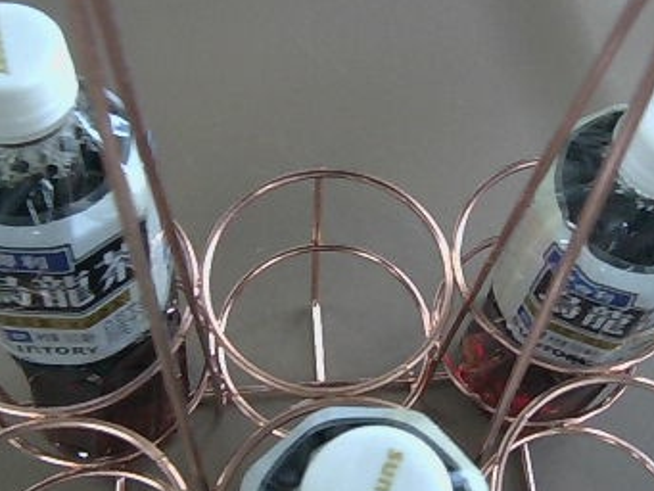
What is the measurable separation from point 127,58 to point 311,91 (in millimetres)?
101

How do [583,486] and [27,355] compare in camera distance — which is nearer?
[27,355]

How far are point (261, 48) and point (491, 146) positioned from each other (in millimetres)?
139

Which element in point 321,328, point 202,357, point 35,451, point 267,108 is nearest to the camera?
point 35,451

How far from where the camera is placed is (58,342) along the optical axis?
27.8 cm

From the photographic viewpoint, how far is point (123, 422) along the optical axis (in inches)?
13.45

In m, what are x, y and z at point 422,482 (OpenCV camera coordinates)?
(0.019, 0.046, 0.171)

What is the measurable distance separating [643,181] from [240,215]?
0.835ft

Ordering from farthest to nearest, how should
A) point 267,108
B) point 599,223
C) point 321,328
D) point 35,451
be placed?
point 267,108 > point 321,328 > point 35,451 > point 599,223

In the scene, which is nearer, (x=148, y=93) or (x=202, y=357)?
(x=202, y=357)

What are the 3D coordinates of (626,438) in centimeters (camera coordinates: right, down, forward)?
(13.7, 8.8, 39.7)

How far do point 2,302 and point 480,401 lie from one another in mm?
203

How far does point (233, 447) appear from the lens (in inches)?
15.38

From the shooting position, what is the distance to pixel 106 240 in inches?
9.73

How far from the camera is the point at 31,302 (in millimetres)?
257

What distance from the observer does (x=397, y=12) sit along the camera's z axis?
1.708 ft

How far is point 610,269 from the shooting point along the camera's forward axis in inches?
9.68

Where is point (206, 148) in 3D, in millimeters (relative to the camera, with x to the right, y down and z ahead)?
(-62, -50, 469)

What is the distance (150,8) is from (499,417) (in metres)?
0.345

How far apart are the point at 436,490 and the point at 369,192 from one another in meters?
0.299

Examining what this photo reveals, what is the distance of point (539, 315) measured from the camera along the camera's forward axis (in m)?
0.210

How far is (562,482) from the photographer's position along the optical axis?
386 mm
